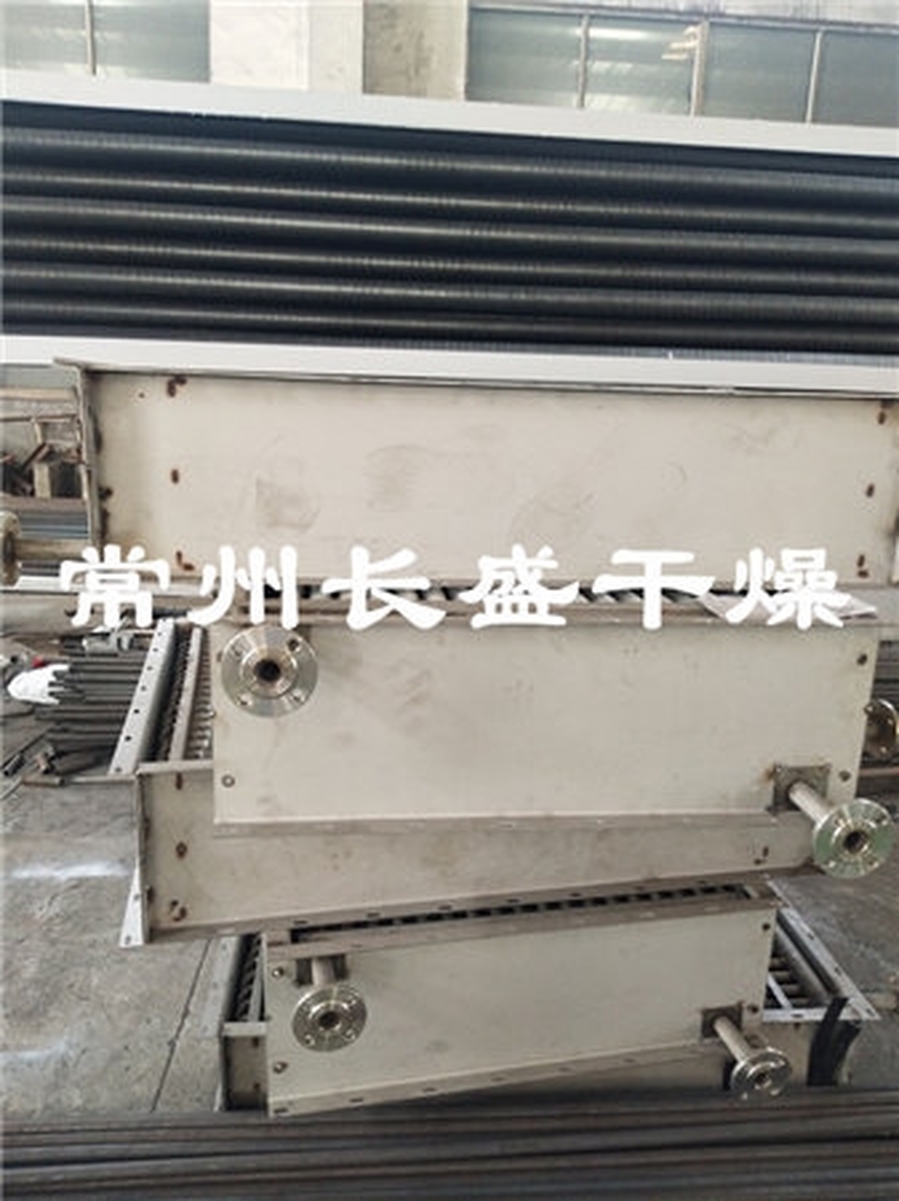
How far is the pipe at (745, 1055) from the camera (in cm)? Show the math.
Edges: (709, 1022), (790, 1077)
Physical span ≈ 19.1 cm
Apparent span = √((790 - 709)² + (1077 - 1022)²) = 98 px
Focal length ≈ 900 px
Distance from the camera = focal length × physical span / apparent span = 900 × 19.1 / 98 = 175.4 cm
